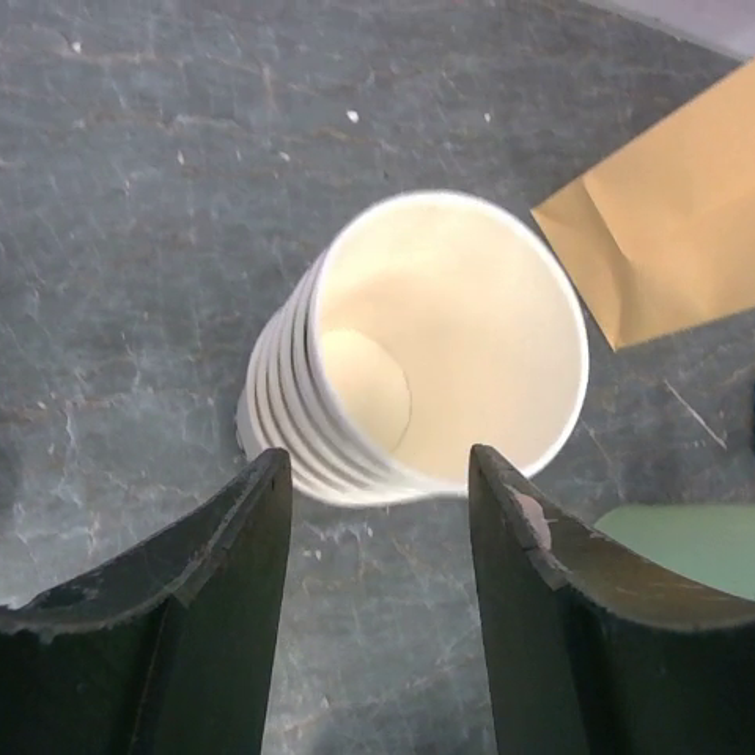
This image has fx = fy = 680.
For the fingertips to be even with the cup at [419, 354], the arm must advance 103 millimeters.
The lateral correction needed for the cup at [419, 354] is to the right.
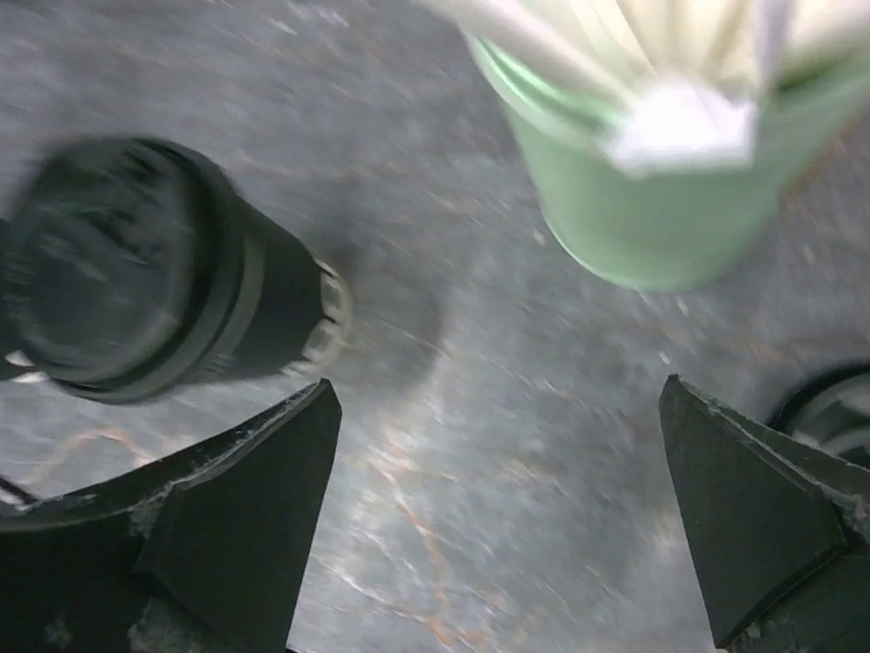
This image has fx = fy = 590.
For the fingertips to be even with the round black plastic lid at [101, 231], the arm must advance 59 millimeters.
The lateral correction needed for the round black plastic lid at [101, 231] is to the left.
